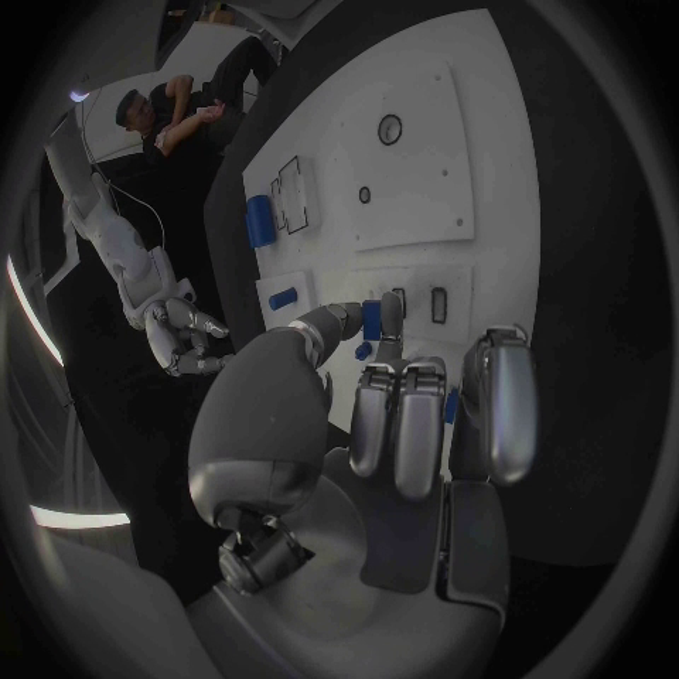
- Say how much deeper point (367,236) sits than point (375,180). In cm, please. Answer in JSON.
- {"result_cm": 2.4}
- camera to point (229,156) distance pls
In cm, please. Answer in JSON.
- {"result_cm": 30.0}
- How far away from the viewer does point (473,268) sit, in cm? Answer in JSON.
- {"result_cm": 12.4}
- Estimate the distance between the camera and point (340,384). In cm, please. Answer in JSON.
- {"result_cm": 27.7}
- How far off is point (266,302) from whoever took this picture, in cm? Answer in JSON.
- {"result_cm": 31.4}
